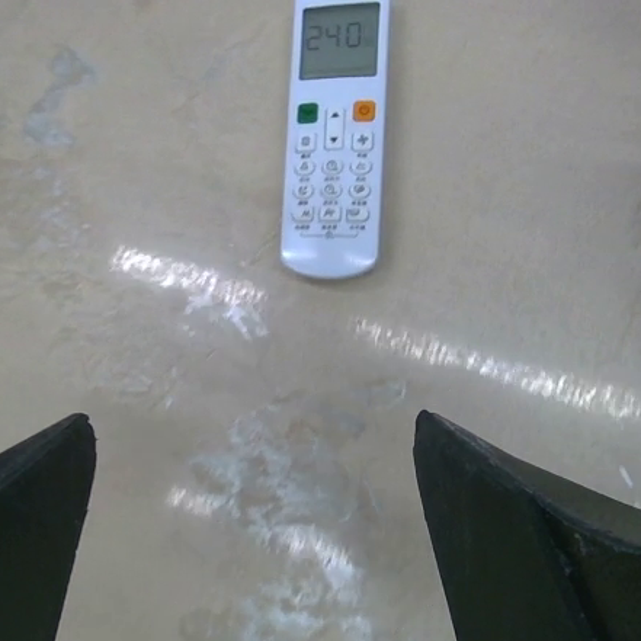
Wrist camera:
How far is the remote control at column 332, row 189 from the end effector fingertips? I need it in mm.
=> 153 millimetres
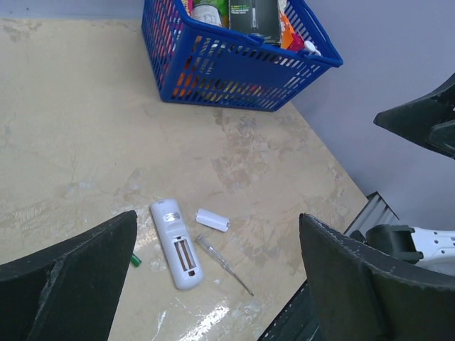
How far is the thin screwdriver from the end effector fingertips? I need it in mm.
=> 331 millimetres
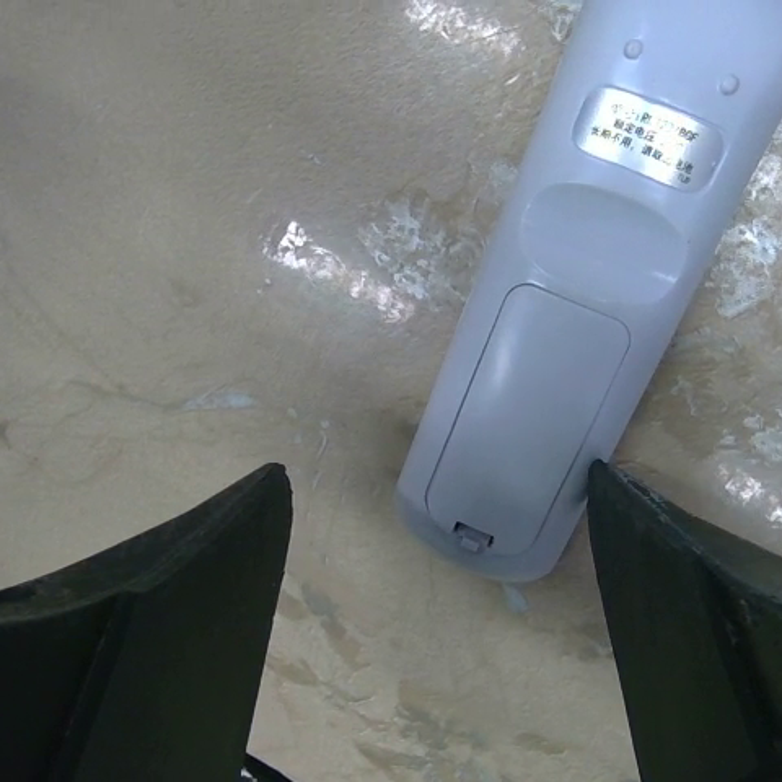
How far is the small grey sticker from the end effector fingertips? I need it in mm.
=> 84 millimetres
